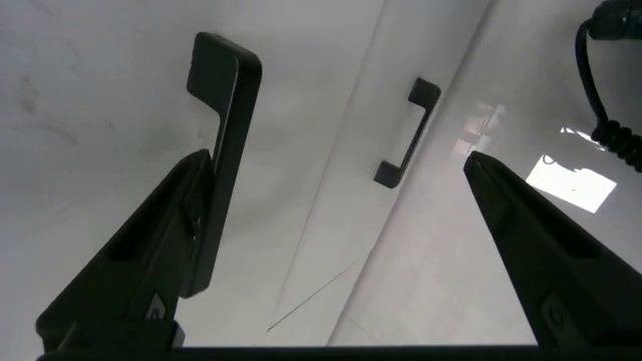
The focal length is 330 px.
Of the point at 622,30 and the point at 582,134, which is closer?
the point at 622,30

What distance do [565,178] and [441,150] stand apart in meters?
0.150

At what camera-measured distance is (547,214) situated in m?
0.092

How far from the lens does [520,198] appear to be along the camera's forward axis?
0.329ft

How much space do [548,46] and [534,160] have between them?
136 millimetres

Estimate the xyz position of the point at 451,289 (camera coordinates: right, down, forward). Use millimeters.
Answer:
(203, 159, 499)

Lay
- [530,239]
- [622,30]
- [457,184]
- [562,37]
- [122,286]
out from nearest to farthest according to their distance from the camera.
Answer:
[122,286] → [530,239] → [622,30] → [562,37] → [457,184]

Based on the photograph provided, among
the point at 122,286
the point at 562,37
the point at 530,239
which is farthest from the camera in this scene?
the point at 562,37

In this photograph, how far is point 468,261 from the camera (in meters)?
0.479

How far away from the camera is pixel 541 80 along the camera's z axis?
0.393 metres

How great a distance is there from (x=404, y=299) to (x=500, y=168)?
47.7 cm

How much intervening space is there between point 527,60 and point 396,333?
452mm

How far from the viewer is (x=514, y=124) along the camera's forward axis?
0.416 metres

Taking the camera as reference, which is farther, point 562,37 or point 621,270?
point 562,37

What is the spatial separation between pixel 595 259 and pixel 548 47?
1.337 feet

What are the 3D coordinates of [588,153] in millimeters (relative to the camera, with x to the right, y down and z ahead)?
(320, -37, 386)

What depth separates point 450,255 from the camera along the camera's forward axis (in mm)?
490

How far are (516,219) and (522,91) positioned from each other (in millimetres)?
386

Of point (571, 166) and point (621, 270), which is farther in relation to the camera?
point (571, 166)

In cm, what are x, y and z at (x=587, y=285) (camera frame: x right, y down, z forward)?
(6.0, 2.2, 7.3)

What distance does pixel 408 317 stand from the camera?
543 millimetres

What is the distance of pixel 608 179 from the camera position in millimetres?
382

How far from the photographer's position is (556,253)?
8.1 centimetres
